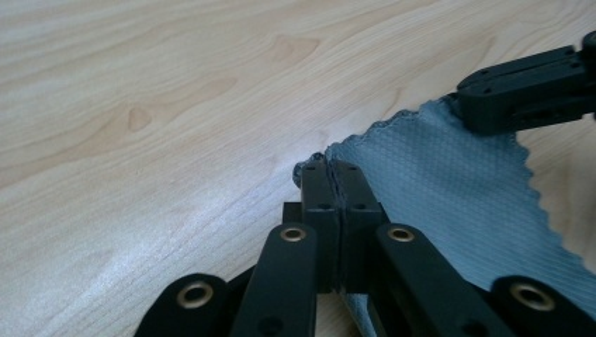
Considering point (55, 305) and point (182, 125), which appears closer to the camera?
point (55, 305)

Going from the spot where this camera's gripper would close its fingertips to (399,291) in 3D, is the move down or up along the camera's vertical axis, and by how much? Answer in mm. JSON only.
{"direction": "down", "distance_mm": 17}

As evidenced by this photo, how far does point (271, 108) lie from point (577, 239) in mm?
177

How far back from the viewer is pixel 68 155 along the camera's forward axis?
142 millimetres

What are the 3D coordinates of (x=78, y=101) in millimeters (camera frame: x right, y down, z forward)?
(-114, -35, 157)

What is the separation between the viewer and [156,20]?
0.639 ft

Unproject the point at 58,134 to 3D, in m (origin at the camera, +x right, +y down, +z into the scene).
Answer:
(-0.116, -0.017, 0.147)

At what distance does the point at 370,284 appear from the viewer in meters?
0.076

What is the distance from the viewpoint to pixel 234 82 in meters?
0.178

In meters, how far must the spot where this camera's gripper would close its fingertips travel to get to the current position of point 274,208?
0.040

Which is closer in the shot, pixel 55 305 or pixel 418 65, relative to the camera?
pixel 55 305

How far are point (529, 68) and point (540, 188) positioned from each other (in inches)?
3.37

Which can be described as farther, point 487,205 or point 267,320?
point 487,205

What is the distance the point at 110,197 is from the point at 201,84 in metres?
0.078

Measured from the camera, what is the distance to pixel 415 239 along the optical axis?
6.8cm

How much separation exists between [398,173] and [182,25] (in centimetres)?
16.3

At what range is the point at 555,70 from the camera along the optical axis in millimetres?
113

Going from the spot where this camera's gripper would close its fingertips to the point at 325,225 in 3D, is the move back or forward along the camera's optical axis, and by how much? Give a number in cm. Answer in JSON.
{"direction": "back", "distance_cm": 3.5}

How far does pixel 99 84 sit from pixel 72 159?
0.047 metres

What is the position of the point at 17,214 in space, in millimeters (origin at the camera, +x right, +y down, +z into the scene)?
(-117, 19, 127)

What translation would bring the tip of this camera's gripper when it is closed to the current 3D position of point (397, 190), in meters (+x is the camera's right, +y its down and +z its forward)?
(0.039, 0.004, 0.037)

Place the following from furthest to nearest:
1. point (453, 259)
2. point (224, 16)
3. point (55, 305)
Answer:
point (224, 16) > point (453, 259) > point (55, 305)

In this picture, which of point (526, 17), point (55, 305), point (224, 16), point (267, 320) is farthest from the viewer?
point (526, 17)

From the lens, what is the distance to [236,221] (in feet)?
0.454

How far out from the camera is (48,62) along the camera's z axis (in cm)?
16.6

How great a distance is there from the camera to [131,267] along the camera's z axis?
12.3 cm

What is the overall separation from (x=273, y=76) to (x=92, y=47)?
107 mm
